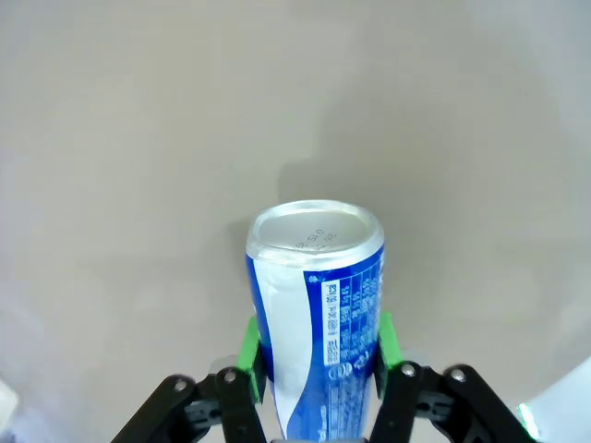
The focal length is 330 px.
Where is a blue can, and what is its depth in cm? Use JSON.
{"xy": [316, 315], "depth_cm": 9.6}
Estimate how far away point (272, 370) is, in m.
0.112
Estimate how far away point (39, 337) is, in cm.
21.2
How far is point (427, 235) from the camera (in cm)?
14.0
